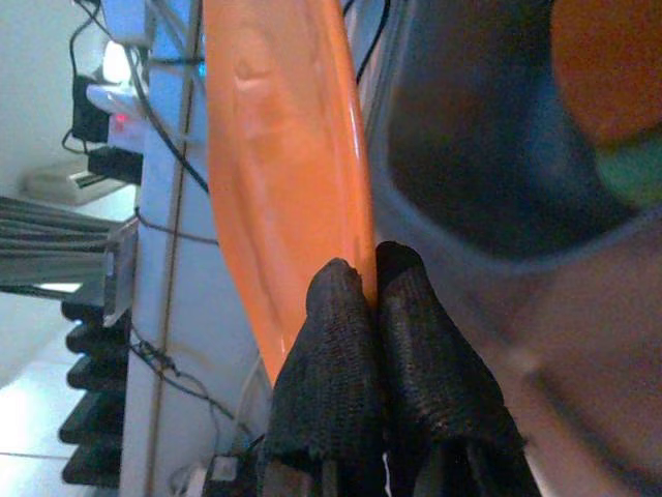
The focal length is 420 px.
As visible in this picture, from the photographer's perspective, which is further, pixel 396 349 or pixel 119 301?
pixel 119 301

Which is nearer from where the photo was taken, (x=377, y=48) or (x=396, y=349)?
(x=396, y=349)

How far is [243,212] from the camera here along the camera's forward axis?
0.719ft

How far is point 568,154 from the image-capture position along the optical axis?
0.354m

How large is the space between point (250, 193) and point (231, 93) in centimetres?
4.9

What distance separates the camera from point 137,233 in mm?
483

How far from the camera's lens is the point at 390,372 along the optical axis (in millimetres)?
65

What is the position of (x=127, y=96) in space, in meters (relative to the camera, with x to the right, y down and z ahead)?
(-0.223, -0.169, 0.449)

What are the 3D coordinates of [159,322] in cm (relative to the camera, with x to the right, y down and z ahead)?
(-22.3, 9.2, 53.7)

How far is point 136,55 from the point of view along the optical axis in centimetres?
42.3

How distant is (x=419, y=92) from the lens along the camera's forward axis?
386 mm

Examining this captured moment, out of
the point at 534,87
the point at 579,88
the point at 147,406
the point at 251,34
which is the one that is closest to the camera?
the point at 251,34

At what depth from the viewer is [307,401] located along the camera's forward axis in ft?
0.194

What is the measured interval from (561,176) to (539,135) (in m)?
0.049

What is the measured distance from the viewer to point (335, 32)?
80mm

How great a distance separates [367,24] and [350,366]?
46.1 centimetres

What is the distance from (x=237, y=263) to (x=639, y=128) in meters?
0.258

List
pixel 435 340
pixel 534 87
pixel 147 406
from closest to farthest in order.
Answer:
pixel 435 340
pixel 534 87
pixel 147 406

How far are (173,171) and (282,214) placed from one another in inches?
13.12

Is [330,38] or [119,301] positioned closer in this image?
[330,38]

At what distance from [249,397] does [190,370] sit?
91mm

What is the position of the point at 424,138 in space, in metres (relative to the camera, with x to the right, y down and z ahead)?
(0.084, -0.103, 0.378)

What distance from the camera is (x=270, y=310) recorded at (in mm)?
206
